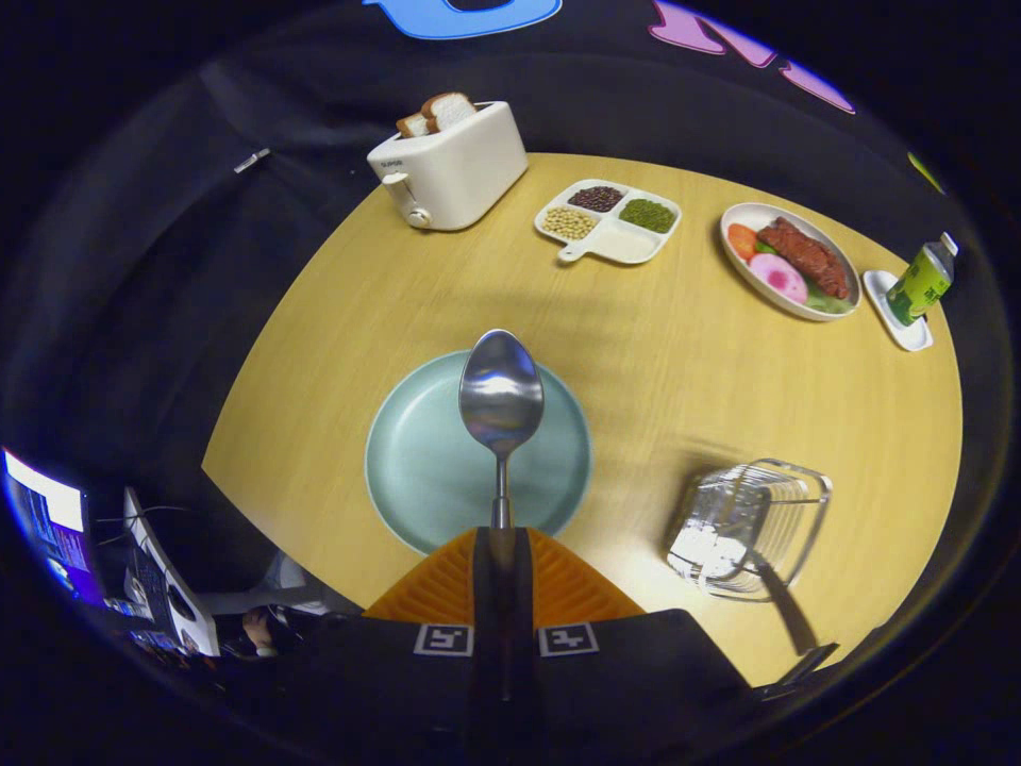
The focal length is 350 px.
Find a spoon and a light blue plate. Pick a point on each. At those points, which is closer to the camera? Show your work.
Spoon: at (500, 379), depth ≈ 16.4 cm
Light blue plate: at (429, 466), depth ≈ 31.0 cm
Depths: 16.4 < 31.0
Answer: spoon
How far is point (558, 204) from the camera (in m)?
0.398
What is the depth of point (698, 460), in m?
0.259
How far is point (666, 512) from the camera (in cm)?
25.0
